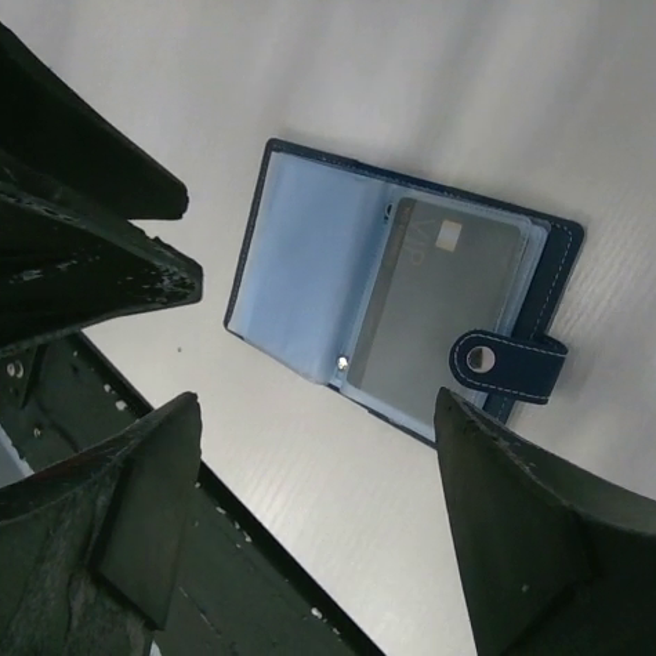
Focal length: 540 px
Question: Suppose you stand behind the camera facing the same way. Which shoulder, right or left, is the thin shiny grey credit card at (x=450, y=261) farther from?
(A) right (B) left
Answer: B

Question: Moving the thin shiny grey credit card at (x=450, y=261) away from the photo's centre by pulling: which side is the puller on, right or left?
(A) right (B) left
Answer: A

